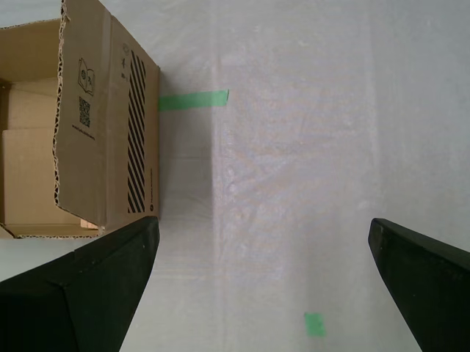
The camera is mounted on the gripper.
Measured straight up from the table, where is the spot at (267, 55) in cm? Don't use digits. zero centimetres
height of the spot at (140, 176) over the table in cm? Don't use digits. five centimetres
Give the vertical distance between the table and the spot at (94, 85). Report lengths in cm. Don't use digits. fourteen centimetres
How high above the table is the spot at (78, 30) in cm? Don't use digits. sixteen centimetres
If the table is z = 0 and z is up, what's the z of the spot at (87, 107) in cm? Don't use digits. fifteen centimetres
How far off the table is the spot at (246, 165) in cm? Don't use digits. zero centimetres
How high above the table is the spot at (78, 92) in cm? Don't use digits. sixteen centimetres
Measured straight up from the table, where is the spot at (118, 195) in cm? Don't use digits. nine centimetres
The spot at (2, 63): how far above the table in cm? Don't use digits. four centimetres
